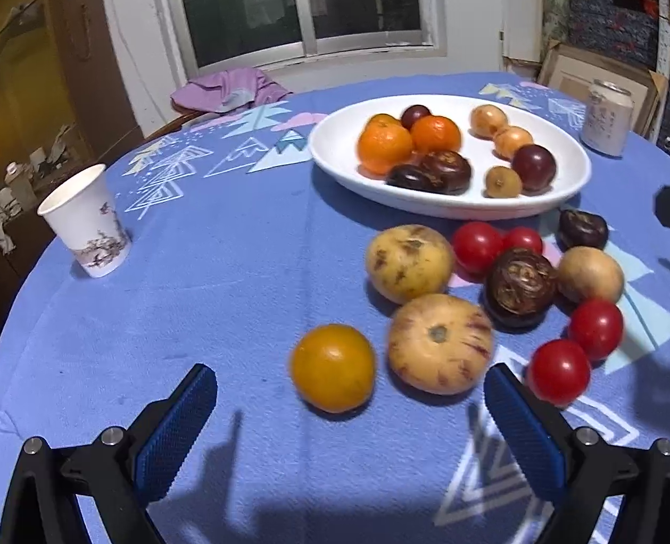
Taking depth into account, what's the distance between the spot at pixel (305, 412) and the spot at pixel (455, 413)? Round it.
Answer: Approximately 7 centimetres.
What is the distance between the spot at pixel (419, 293) and the spot at pixel (222, 245), measured point to point? Round it.
Answer: Approximately 16 centimetres.
For this image, determine the depth of the spot at pixel (305, 412). Round it.
Answer: Approximately 14 centimetres.
Looking at this photo, is the spot at pixel (419, 293) or the spot at pixel (290, 169) farther from where the picture was taken?
Answer: The spot at pixel (290, 169).
Camera-to-spot at pixel (455, 413) range? Round it.
Answer: Approximately 13 centimetres.
